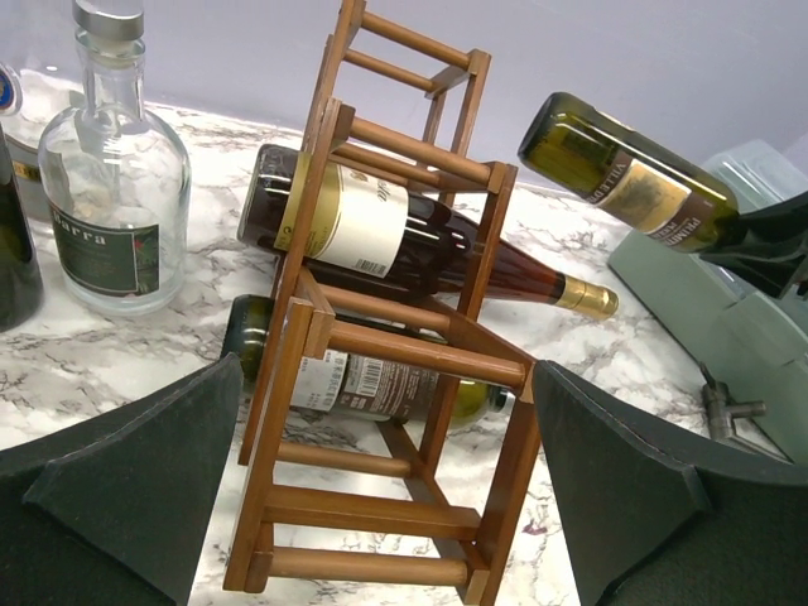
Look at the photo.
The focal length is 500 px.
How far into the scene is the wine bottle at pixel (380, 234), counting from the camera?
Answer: roughly 33.8 cm
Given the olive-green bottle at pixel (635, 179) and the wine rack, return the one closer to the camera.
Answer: the wine rack
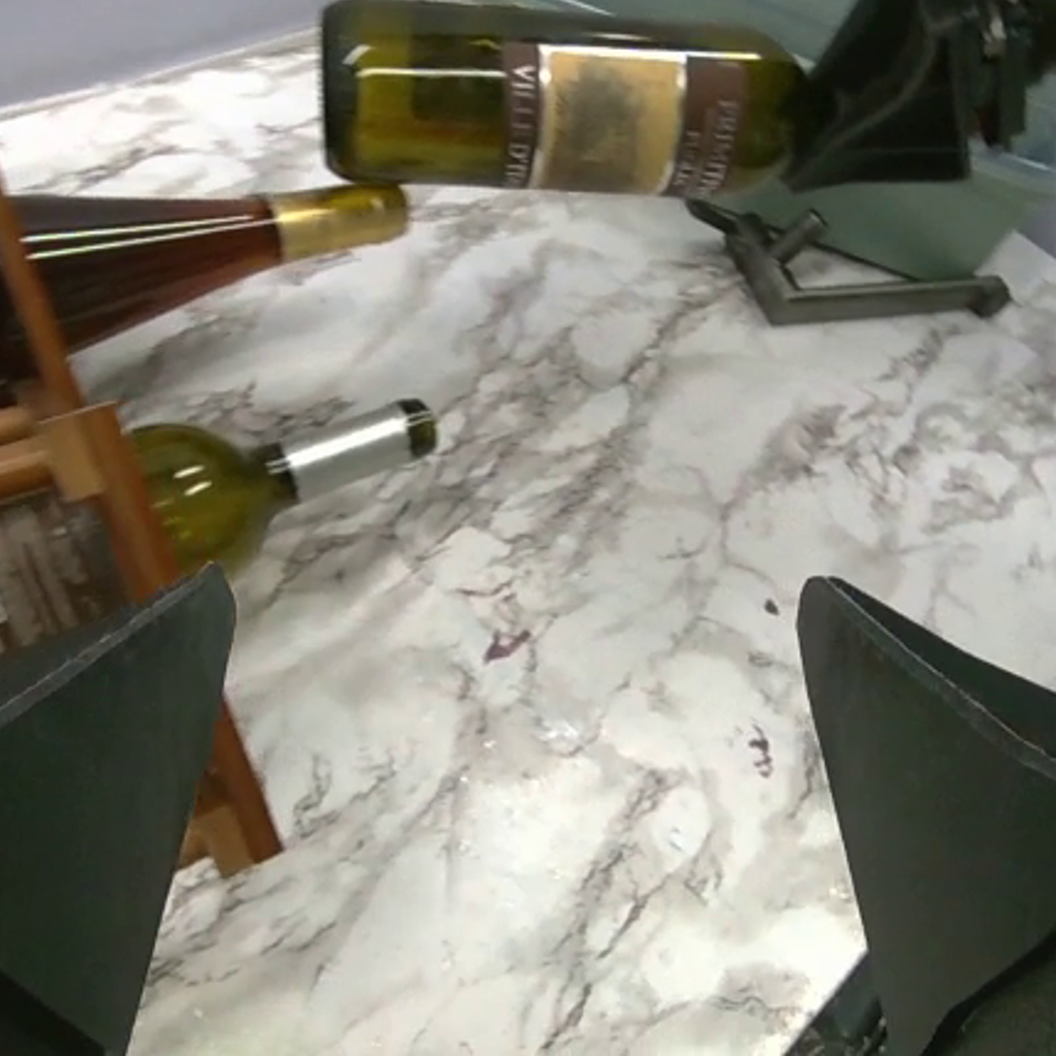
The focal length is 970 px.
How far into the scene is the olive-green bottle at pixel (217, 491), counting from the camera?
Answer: roughly 38.3 cm
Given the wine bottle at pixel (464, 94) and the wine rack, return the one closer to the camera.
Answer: the wine rack
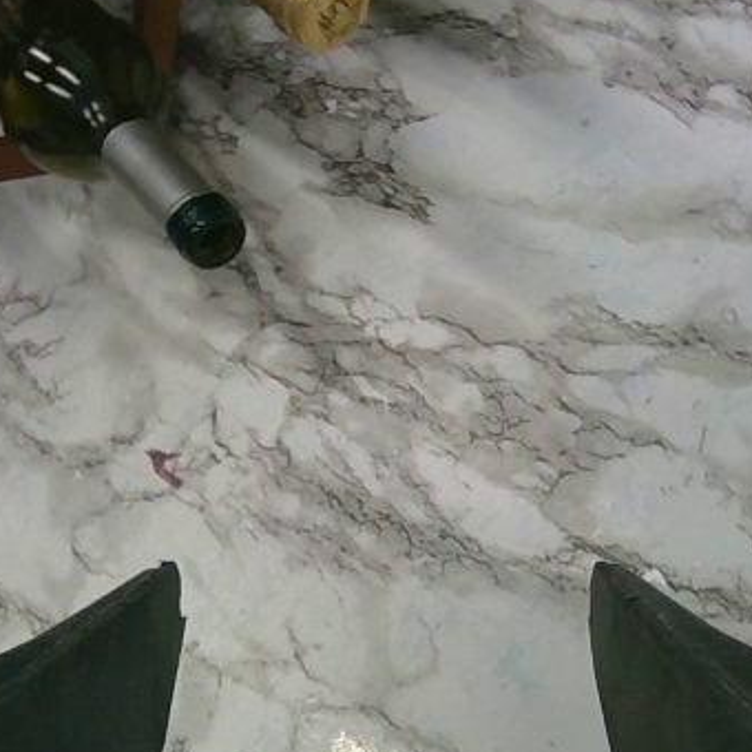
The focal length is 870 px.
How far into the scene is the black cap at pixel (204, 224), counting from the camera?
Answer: roughly 33.1 cm
